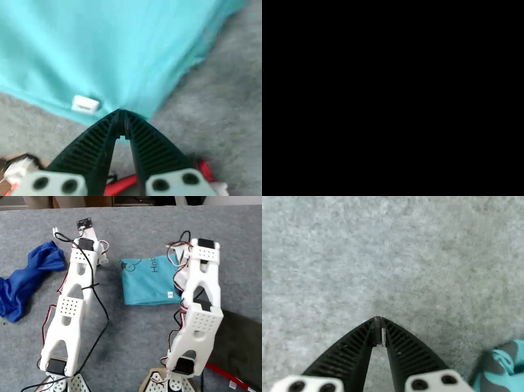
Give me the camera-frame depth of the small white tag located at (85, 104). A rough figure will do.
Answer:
The small white tag located at (85, 104) sits about 6 inches away.
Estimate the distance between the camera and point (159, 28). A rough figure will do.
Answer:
Somewhere near 4 inches.
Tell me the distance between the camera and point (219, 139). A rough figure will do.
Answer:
Roughly 6 inches.
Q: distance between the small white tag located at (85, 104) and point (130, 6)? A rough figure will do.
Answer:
My estimate is 4 inches.
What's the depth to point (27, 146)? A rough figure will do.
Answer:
Depth: 9 inches.
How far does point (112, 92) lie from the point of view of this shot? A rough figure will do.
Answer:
Looks like 6 inches.
